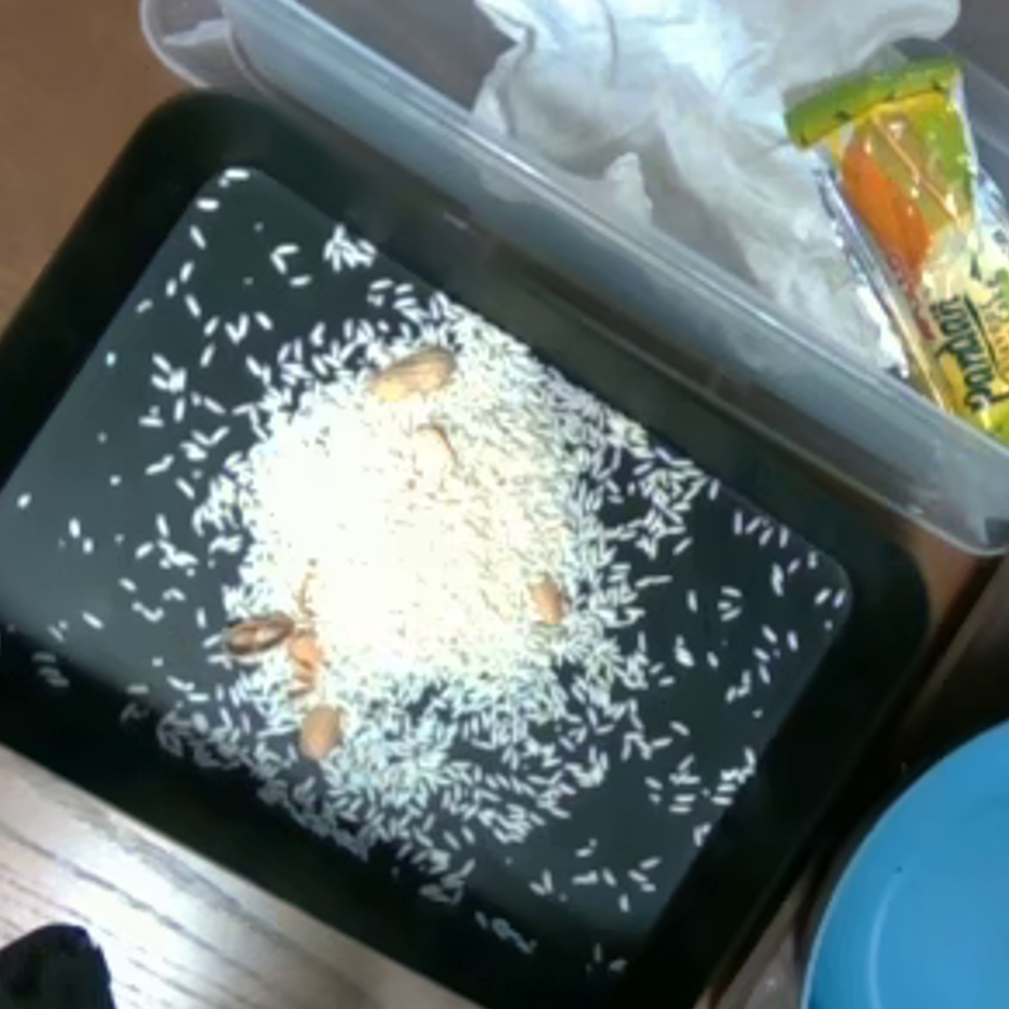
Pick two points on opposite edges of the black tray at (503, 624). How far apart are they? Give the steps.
Real size ≈ 29.8 cm
Edge pixels: (0, 343), (829, 807)
Apparent size = √((829 − 0)² + (807 − 343)²) = 950 px
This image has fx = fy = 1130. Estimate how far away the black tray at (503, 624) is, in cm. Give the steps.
Distance = focal length × real size ÷ apparent size = 1130 × 29.8 ÷ 950 = 35.4 cm
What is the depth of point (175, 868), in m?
0.355
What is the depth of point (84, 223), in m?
0.332
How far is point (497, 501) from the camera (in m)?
0.361
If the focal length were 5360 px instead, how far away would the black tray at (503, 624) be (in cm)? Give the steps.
Distance = focal length × real size ÷ apparent size = 5360 × 29.8 ÷ 950 = 168.1 cm
